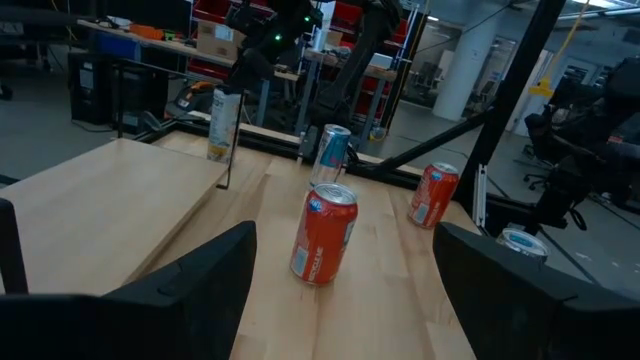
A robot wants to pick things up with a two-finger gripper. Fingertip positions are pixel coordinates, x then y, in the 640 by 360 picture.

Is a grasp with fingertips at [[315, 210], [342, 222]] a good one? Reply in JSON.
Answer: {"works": false, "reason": "too_narrow"}

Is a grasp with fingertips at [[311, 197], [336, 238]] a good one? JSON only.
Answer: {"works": true}

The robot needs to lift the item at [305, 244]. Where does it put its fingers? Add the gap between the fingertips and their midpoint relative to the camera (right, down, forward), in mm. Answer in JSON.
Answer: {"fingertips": [[295, 206], [362, 226]], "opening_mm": 84, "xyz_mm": [8, 40, 394]}

